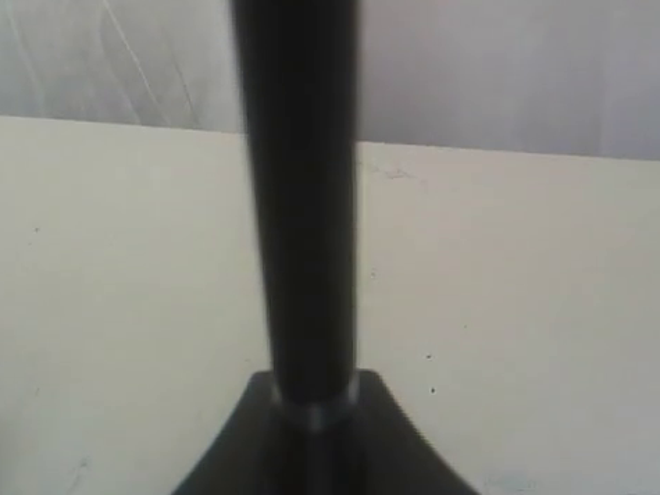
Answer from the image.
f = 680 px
(1) What's the camera depth reading for pixel x=434, y=223, in cm? Just the number.
Solution: 48.8
(2) Okay, pixel x=606, y=177 versus pixel x=389, y=373: which one's closer to the camera?
Solution: pixel x=389, y=373
(3) Report the depth value at pixel x=619, y=481. Report lengths in cm. Just the number.
Solution: 35.2
(4) Pick the nearer of pixel x=457, y=71 and pixel x=457, y=257.
Solution: pixel x=457, y=257
(5) Pixel x=594, y=28 closer than 40 cm to the lens?
Solution: no
(6) If I drew a straight line from pixel x=434, y=223 to pixel x=594, y=28, how long would it be, in cm? Just the number.
Solution: 19.1
(7) If I drew a straight line from pixel x=606, y=177 to pixel x=457, y=257, how long would it be, in cm? Just the number.
Solution: 12.3
